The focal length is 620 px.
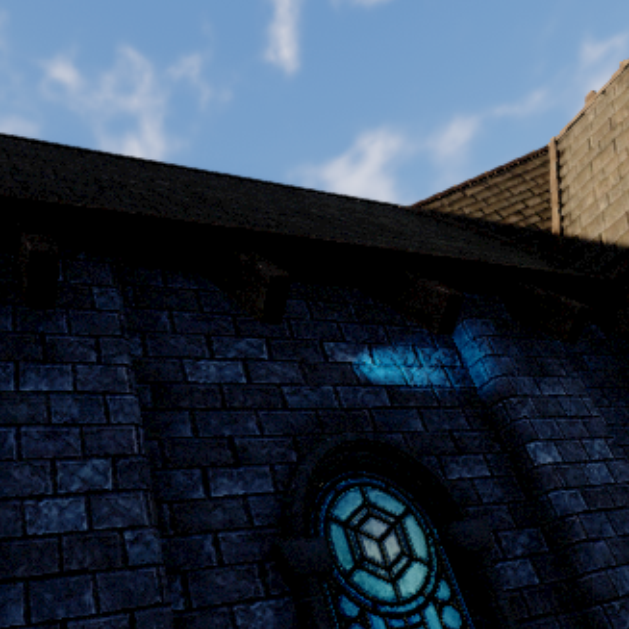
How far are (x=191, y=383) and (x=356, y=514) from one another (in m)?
1.30

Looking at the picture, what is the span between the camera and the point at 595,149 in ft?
25.8

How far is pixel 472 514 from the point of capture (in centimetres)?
417

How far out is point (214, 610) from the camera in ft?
9.61

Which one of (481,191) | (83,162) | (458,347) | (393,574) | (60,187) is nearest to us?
(393,574)

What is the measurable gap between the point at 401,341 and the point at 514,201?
4.24 m

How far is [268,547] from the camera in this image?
130 inches

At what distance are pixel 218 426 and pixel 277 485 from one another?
1.65ft

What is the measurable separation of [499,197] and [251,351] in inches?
220

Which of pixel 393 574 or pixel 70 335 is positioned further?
pixel 393 574

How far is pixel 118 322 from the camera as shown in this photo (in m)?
3.47

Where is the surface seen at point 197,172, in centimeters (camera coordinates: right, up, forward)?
(-145, 170, 751)

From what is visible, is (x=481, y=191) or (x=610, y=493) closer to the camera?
(x=610, y=493)

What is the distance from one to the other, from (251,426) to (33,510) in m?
1.45

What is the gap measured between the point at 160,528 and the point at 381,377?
6.85ft

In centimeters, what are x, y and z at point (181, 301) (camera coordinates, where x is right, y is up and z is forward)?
(-91, 8, 410)

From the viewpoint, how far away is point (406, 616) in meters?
3.48

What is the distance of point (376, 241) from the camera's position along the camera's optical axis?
512cm

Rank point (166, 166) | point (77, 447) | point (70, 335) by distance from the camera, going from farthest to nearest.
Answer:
point (166, 166)
point (70, 335)
point (77, 447)

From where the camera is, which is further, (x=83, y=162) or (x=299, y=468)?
(x=83, y=162)

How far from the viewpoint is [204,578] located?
3.01 m

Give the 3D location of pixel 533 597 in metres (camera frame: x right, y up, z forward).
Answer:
(1.39, -1.82, 3.99)

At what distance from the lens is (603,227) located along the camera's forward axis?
21.9 feet
